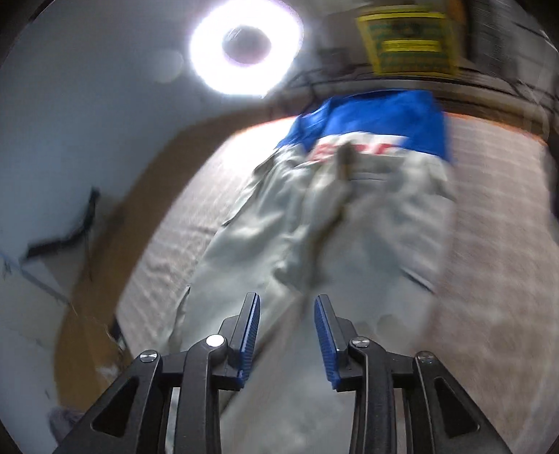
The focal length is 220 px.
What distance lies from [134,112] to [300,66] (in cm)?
175.5

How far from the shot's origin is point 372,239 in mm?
208

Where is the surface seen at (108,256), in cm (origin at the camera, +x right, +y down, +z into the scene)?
(-149.0, 22.7, 151.3)

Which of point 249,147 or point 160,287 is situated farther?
point 249,147

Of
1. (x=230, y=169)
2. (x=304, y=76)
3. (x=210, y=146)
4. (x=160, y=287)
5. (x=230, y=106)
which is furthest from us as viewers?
(x=230, y=106)

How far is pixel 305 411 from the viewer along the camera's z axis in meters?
0.15

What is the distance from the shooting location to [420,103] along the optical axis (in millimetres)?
293

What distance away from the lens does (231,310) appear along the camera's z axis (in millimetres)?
242

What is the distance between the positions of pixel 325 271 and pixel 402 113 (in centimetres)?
32.1

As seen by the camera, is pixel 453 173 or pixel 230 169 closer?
pixel 453 173

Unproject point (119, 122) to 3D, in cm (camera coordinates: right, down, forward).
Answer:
(-157.9, -106.8, 161.6)

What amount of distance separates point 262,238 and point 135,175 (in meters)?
2.36

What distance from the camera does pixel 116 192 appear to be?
1885 millimetres

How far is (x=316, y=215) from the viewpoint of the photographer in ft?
0.77

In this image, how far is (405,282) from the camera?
0.17 meters

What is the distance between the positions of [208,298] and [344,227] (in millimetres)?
189

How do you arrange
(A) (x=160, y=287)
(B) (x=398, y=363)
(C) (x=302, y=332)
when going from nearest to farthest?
(B) (x=398, y=363), (C) (x=302, y=332), (A) (x=160, y=287)

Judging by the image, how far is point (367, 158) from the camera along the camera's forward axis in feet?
0.85

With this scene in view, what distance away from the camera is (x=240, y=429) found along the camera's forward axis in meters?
0.15

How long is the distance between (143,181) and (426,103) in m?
2.40

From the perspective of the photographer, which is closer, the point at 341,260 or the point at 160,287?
the point at 341,260

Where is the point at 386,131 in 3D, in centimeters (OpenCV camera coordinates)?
(17.4, -16.1, 31.5)

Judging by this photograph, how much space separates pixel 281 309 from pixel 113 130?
7.875ft
